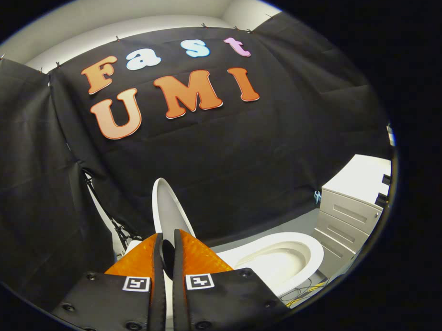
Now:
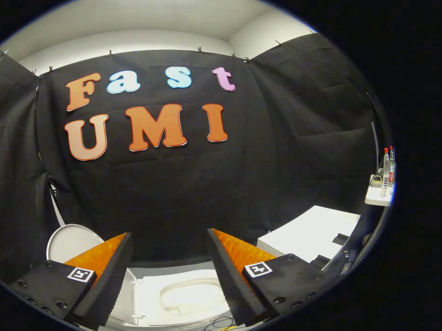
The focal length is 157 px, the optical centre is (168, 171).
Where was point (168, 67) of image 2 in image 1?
[181, 41]
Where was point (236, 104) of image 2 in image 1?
[257, 67]
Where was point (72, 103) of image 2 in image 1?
[93, 86]
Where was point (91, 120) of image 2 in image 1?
[118, 97]
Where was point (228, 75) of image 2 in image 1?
[239, 43]
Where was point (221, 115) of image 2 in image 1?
[247, 77]
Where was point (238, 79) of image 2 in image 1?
[249, 46]
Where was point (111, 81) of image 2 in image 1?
[129, 60]
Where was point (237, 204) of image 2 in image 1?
[283, 164]
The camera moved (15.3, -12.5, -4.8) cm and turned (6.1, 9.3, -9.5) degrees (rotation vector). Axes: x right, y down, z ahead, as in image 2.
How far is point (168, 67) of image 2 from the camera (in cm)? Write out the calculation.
In image 1: (181, 41)
Lens distortion: too large to triangulate
Estimated depth ≈ 101.4 cm
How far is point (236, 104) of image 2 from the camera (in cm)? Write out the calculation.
In image 1: (257, 67)
Lens distortion: too large to triangulate
Estimated depth ≈ 110.5 cm
